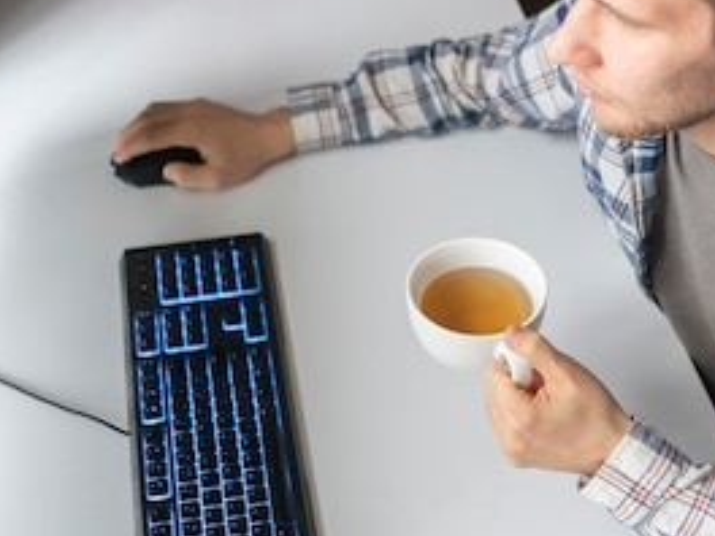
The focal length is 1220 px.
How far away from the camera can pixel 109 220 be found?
1.16 metres

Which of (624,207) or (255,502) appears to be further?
(624,207)

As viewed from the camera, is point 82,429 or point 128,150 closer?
point 82,429

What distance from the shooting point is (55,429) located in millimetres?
973

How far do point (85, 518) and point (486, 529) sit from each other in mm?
298

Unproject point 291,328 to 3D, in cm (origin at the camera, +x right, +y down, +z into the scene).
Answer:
(-6, 5, 104)

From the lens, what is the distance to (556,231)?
111 centimetres

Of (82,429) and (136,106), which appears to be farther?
(136,106)

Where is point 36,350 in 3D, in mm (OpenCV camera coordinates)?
(-271, 70, 1039)

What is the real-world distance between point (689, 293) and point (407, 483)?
0.35 m

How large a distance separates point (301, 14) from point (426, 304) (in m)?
0.55

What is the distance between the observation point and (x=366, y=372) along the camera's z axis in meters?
1.00

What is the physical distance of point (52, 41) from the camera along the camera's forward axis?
1.38m

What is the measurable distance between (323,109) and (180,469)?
0.44 m

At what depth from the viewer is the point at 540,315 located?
943 mm

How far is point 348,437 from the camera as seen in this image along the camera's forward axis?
0.95 meters

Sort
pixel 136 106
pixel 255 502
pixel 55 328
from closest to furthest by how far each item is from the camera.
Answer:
pixel 255 502 → pixel 55 328 → pixel 136 106

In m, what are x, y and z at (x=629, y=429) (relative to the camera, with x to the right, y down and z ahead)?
(0.19, 0.11, 0.86)

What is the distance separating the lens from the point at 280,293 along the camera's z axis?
1.07m

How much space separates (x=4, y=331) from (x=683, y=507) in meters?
0.58

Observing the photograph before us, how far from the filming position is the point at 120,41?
1375mm

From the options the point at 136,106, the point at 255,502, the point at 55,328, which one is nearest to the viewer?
the point at 255,502

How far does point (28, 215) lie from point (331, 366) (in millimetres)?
359
